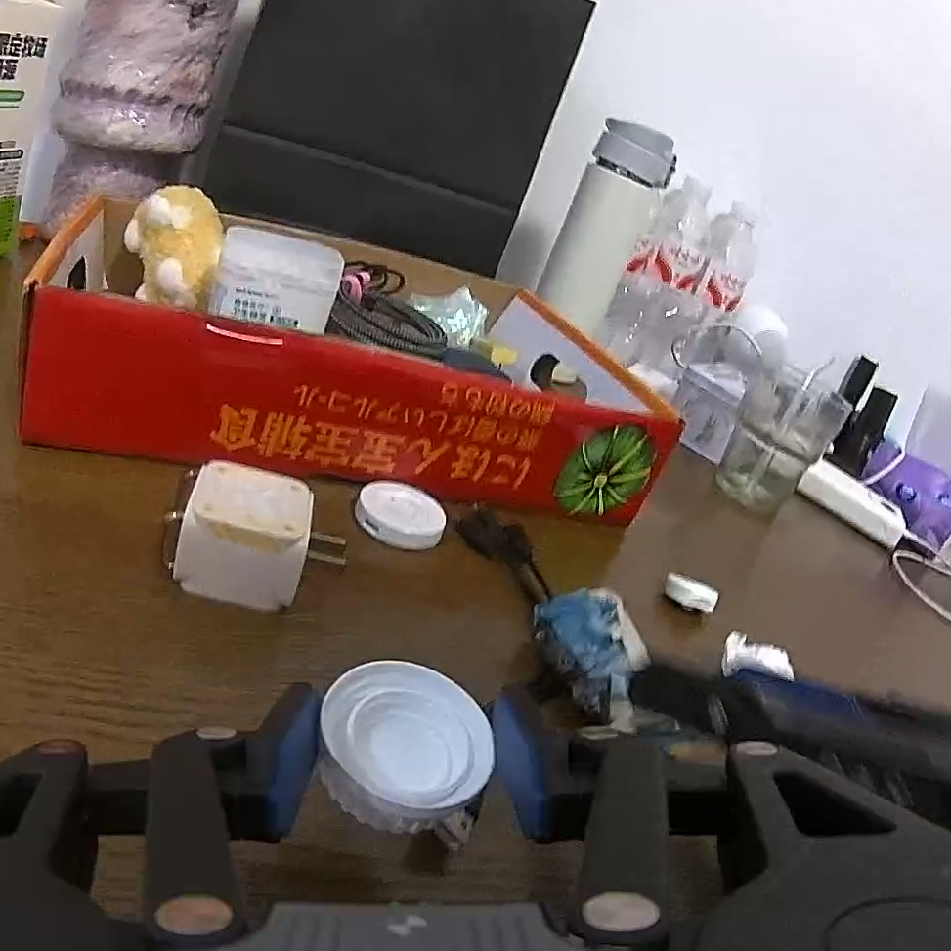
(1) To check whether a tray fits between them, you run a ruler from the yellow plush toy toward the round white lid. Which way in the picture does it point, right or left?
Solution: right
(2) With view-space z negative in front of the camera, would the white square plug adapter or the round white lid have a z of smaller magnitude? Answer the round white lid or the white square plug adapter.
Solution: the round white lid
(3) To set a cup at the far right of the pair in the image, next to which object should it go, the white square plug adapter or the flat white disc?
Solution: the flat white disc
(4) If the picture were flipped upside down, would the yellow plush toy be below the white square plug adapter?
Solution: yes
(5) Camera's view: is rightward or leftward the way to push the round white lid so it ends up touching the white square plug adapter?
Solution: leftward
(6) Someone faces the lens and wants the yellow plush toy. Starting from the flat white disc, which way should they reach, their left or right?
Solution: right
